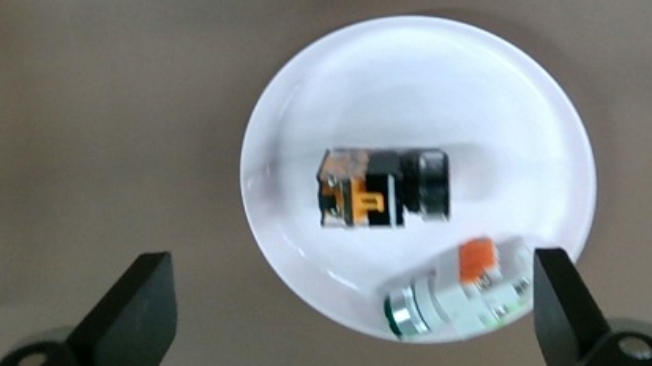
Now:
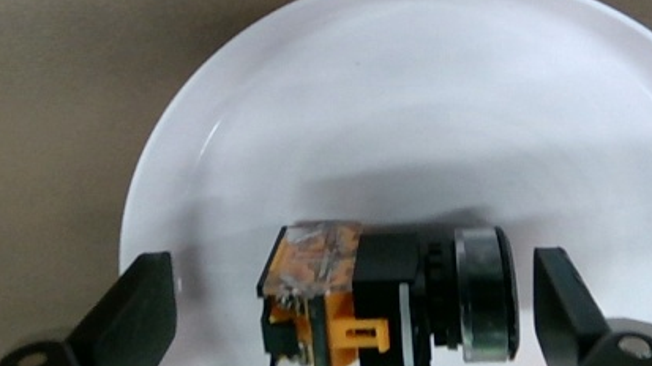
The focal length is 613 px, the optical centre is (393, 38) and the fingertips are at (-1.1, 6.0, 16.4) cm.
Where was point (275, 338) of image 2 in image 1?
[324, 202]
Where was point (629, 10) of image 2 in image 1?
[524, 41]
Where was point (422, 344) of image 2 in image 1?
[399, 207]
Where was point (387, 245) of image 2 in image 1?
[384, 157]
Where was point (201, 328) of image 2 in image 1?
[278, 206]
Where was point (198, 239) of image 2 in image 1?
[280, 154]
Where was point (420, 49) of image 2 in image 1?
[407, 55]
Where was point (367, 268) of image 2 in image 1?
[373, 168]
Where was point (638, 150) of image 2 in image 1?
[524, 116]
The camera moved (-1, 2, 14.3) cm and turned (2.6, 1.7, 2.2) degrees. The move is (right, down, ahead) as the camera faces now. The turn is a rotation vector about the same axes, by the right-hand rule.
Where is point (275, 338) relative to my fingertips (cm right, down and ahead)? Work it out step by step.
Match in image 1: (324, 202)
Lens distortion: small
Without the rotation = (324, 202) rotated by (-2.6, -1.7, -2.2) degrees = (311, 236)
Shift in y = 236 - 338 = -102 px
Pixels from centre = 236 - 38 = 198 px
Depth = (focal length * move down - pixels from centre * move ahead) / shift = (613 * 2 - 198 * 14.3) / (-102) = (1226 - 2831.4) / (-102) = -1605.4 / (-102) = 15.7 cm
Right of the camera = (x - centre x) * depth / focal length = (275 - 393) * 15.7 / 613 = -3.0 cm
Down from the camera = (y - centre y) * depth / focal length = (338 - 38) * 15.7 / 613 = 7.7 cm
From the fingertips = (right, down, depth) - fingertips = (-3.0, 7.7, 15.7) - (-1.1, 6.0, 16.4) = (-1.9, 1.7, -0.7) cm
Between the fingers? maybe
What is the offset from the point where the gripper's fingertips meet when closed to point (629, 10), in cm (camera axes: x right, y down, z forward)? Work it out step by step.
Match in image 1: (524, 41)
Lens distortion: small
Without the rotation = (524, 41) rotated by (-2.6, -1.7, -2.2) degrees = (506, 64)
Shift in x = 506 - 629 = -123 px
Pixels from centre = 506 - 393 = 113 px
Depth = (focal length * move right - pixels from centre * move ahead) / shift = (613 * (-1) - 113 * 14.3) / (-123) = (-613 - 1615.9) / (-123) = -2228.9 / (-123) = 18.1 cm
Right of the camera = (x - centre x) * depth / focal length = (629 - 393) * 18.1 / 613 = 7.0 cm
Down from the camera = (y - centre y) * depth / focal length = (10 - 38) * 18.1 / 613 = -0.8 cm
From the fingertips = (right, down, depth) - fingertips = (7.0, -0.8, 18.1) - (-1.1, 6.0, 16.4) = (8.1, -6.8, 1.7) cm
Between the fingers? no
